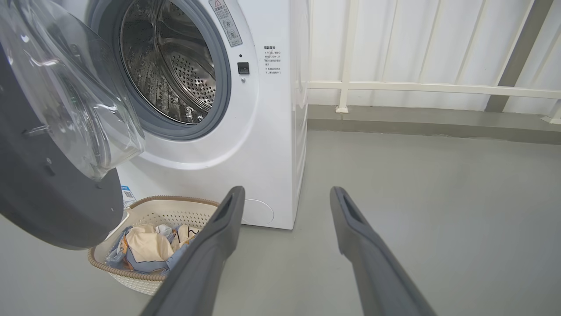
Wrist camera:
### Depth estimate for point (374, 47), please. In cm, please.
106.5 centimetres or so.

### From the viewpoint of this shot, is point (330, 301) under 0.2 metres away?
no

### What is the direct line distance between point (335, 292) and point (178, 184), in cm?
The distance is about 46.7 centimetres.

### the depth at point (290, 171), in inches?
Its depth is about 19.2 inches.

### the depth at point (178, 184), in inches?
23.0 inches.

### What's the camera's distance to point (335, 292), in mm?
It's about 473 millimetres away.

